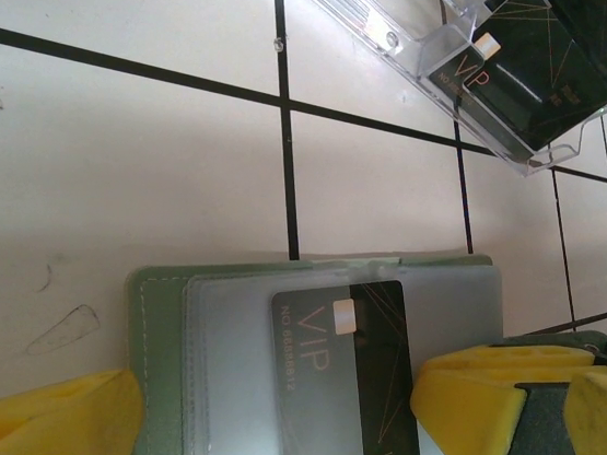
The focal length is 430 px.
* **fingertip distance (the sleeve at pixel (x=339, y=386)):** 4cm
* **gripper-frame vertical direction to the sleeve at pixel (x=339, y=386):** down
